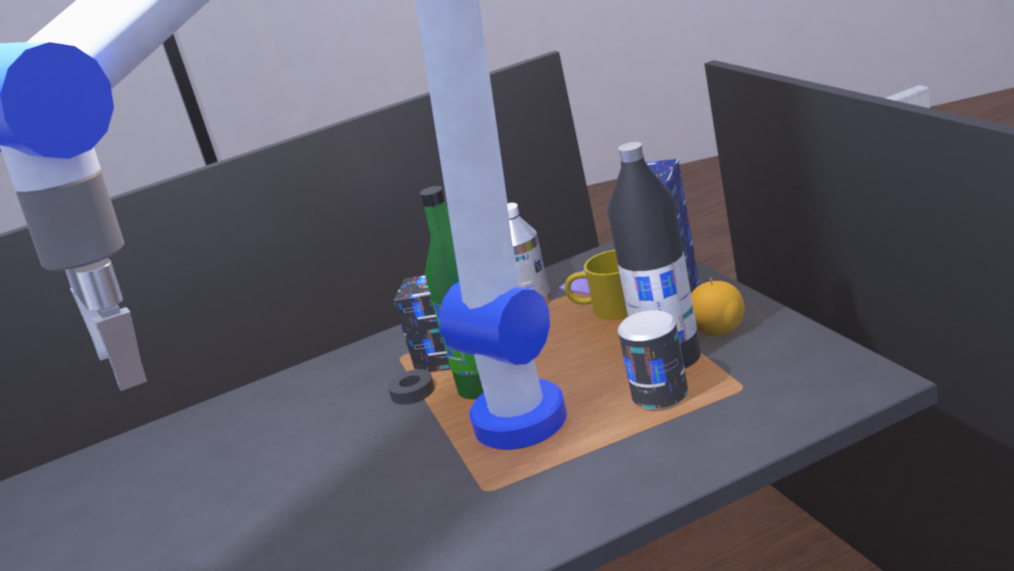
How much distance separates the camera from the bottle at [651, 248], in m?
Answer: The bottle at [651, 248] sits about 1.42 metres away.
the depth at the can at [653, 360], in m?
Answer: It's about 1.38 metres away.
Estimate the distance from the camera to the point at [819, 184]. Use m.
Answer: It's about 1.74 metres away.
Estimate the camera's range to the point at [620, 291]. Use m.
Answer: Around 1.65 metres.
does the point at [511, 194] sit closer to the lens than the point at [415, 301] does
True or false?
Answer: false
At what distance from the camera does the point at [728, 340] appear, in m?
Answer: Somewhere near 1.54 metres.
